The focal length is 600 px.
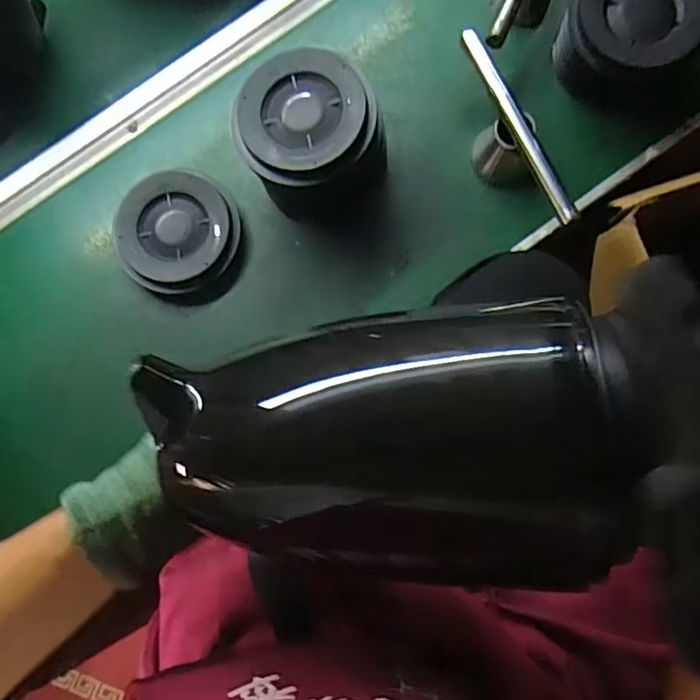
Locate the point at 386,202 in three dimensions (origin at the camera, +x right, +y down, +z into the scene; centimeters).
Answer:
(3.7, -14.7, 59.9)

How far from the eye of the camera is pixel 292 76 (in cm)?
51.1

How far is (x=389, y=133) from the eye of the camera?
61.2cm

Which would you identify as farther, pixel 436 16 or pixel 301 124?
pixel 436 16

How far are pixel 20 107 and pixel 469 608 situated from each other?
26.12 inches

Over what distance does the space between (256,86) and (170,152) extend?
0.508 ft

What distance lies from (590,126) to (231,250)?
0.37 metres

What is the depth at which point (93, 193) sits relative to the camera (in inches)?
24.07

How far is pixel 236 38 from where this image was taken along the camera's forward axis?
0.62 meters

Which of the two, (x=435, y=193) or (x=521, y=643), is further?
(x=435, y=193)

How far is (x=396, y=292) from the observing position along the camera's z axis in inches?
22.96

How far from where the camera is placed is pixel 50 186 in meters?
0.61

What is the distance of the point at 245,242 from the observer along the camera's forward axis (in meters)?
0.59

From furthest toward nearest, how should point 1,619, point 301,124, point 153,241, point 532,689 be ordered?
point 153,241
point 301,124
point 532,689
point 1,619

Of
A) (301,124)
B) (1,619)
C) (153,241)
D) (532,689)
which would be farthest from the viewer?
(153,241)

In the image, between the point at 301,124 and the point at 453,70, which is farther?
the point at 453,70

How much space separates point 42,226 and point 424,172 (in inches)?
15.38

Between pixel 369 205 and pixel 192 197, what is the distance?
0.17 m

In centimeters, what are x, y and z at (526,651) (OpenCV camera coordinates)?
(12.7, 21.8, 43.3)

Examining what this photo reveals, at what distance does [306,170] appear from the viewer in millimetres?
495

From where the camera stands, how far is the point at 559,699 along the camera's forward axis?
41.3 centimetres

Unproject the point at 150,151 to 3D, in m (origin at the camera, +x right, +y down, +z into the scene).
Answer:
(-0.208, -0.207, 0.624)

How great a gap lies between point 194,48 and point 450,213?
313mm
